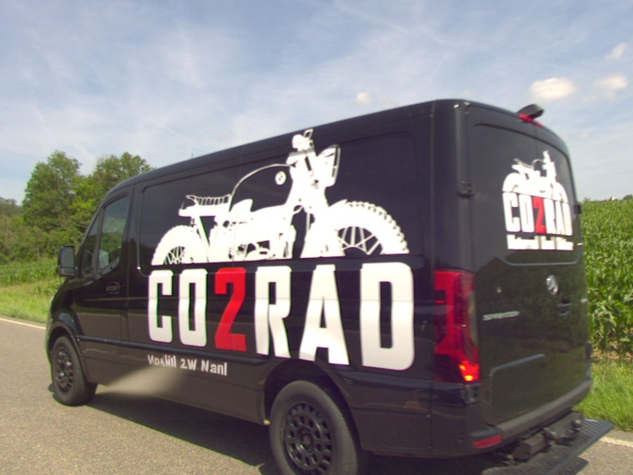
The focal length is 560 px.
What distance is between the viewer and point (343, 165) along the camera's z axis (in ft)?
11.0

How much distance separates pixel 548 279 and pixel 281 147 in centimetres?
203

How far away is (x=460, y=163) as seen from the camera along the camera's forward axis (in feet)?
9.19

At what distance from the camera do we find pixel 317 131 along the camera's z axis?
144 inches

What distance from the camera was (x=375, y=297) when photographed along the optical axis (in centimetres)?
307

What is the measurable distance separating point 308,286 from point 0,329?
12625 mm

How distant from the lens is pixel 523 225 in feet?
8.29

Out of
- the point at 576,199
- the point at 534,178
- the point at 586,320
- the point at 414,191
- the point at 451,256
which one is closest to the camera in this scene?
the point at 586,320

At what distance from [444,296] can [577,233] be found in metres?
0.70

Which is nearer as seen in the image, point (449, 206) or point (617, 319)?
point (617, 319)

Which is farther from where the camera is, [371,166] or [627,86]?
[371,166]

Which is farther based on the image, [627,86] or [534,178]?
[534,178]

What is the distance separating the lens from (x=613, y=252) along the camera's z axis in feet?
7.37

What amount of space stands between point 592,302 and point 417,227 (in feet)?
3.19

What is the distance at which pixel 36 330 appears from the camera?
42.2ft

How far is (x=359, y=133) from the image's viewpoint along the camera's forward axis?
3.25m

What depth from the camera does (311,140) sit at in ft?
11.5

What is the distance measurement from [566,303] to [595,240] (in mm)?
296

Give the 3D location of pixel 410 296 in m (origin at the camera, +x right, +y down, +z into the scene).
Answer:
(0.50, 0.30, 2.90)

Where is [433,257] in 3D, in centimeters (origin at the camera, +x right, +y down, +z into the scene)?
(60, 10, 281)

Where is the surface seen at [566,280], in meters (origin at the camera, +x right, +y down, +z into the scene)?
(1.08, 0.18, 2.34)

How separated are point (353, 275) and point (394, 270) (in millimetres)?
273

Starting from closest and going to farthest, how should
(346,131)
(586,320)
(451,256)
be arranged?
1. (586,320)
2. (451,256)
3. (346,131)
